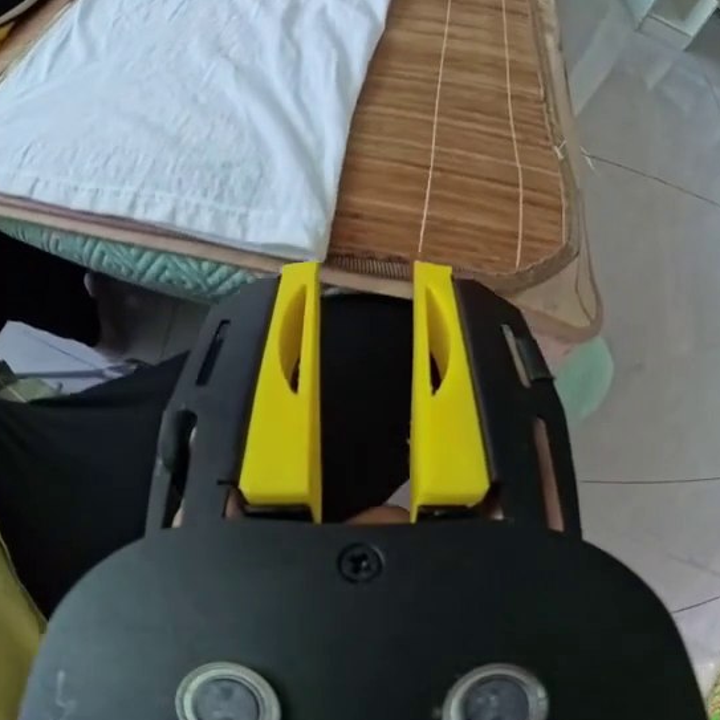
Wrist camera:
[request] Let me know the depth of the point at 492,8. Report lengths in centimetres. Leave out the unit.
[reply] 28
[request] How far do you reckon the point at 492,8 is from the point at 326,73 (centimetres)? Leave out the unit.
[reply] 24
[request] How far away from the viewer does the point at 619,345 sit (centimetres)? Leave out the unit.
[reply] 81
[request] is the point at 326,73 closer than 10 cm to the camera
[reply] Nope
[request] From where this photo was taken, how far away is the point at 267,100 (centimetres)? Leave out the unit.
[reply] 24
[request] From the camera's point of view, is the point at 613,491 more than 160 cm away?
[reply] Nope
